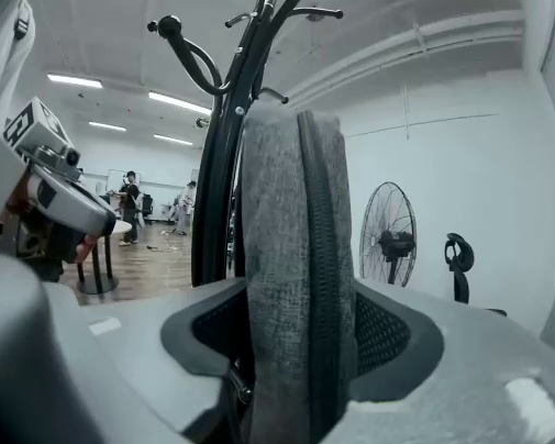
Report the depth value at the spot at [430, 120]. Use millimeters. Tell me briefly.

Along the camera's viewing axis, the spot at [430, 120] is 977 millimeters out.

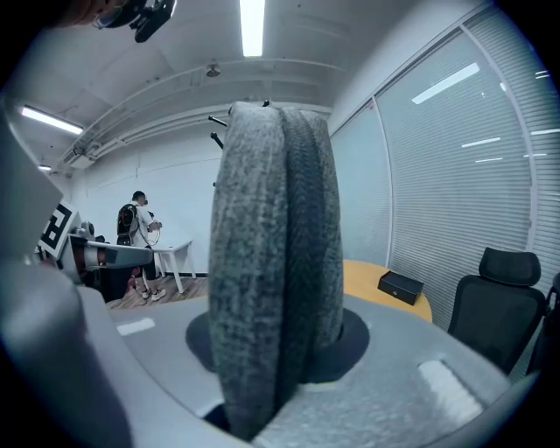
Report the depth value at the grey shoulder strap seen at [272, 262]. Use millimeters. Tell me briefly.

Along the camera's viewing axis, the grey shoulder strap seen at [272, 262] is 50 millimeters out.

